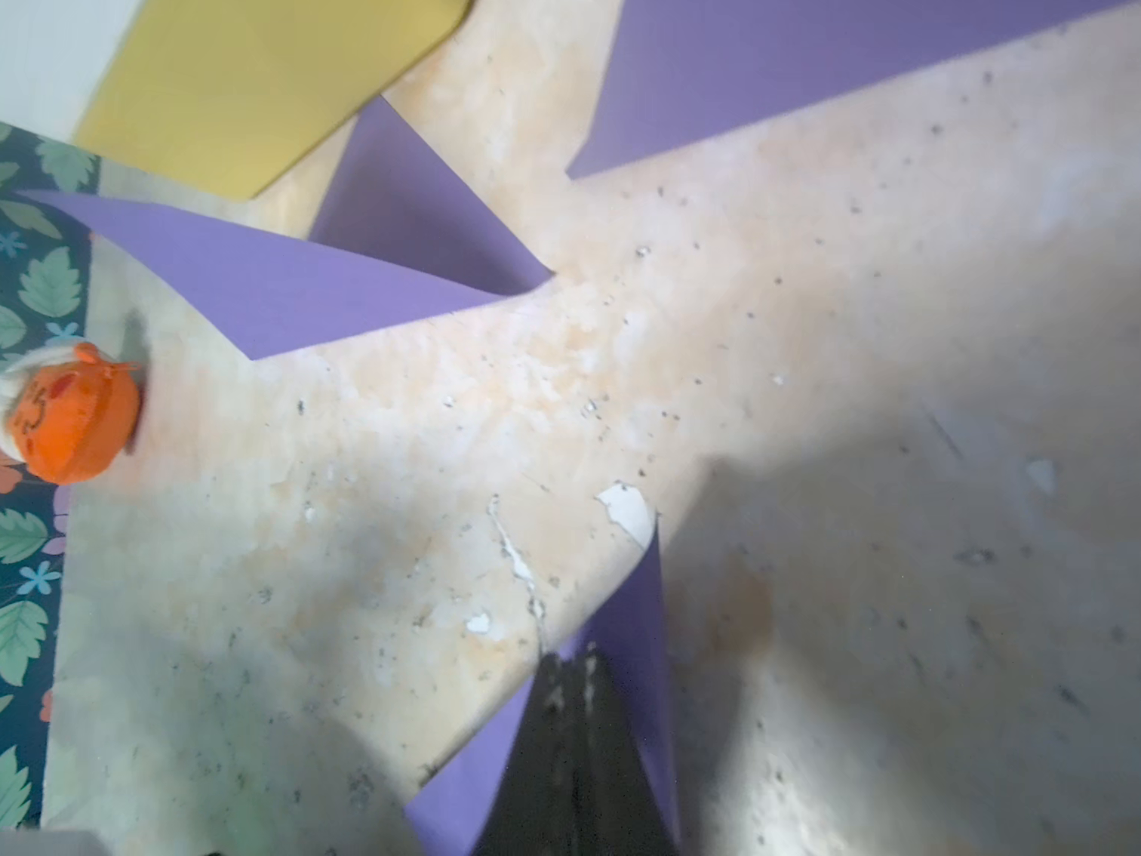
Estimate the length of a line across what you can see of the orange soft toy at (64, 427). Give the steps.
Physical size ~ 9.5 cm
Endpoints: (35, 350), (85, 479)
Size in pixels = sqrt((85 - 35)**2 + (479 - 350)**2) = 138 px
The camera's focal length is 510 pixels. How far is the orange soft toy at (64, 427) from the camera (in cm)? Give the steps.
Depth = focal length * physical size / size in pixels = 510 * 9.5 / 138 = 35.1 cm
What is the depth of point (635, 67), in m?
0.138
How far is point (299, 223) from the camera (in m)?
0.256
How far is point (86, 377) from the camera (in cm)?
36.2
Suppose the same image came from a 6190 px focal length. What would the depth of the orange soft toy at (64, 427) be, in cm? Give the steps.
Depth = focal length * physical size / size in pixels = 6190 * 9.5 / 138 = 426.1 cm
